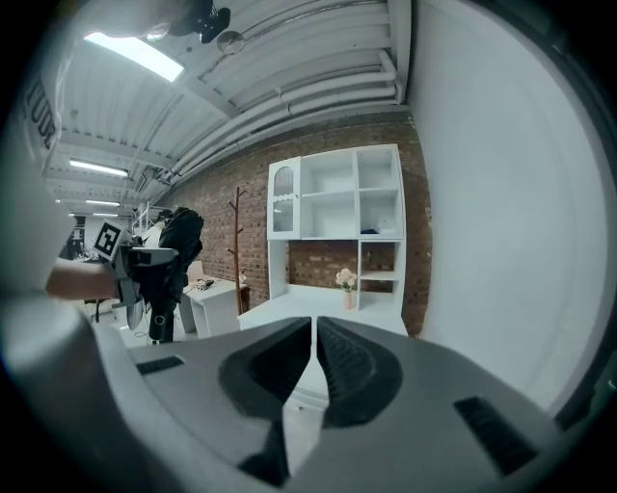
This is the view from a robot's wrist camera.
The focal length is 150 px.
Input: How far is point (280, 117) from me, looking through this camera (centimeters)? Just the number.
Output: 118.7
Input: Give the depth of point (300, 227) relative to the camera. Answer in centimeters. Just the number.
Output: 104.2
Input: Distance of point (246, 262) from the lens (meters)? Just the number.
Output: 1.671
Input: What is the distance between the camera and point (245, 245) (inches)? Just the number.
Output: 65.6
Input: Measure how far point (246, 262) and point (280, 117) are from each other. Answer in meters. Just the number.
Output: 1.649
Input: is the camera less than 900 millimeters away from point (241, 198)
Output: No.
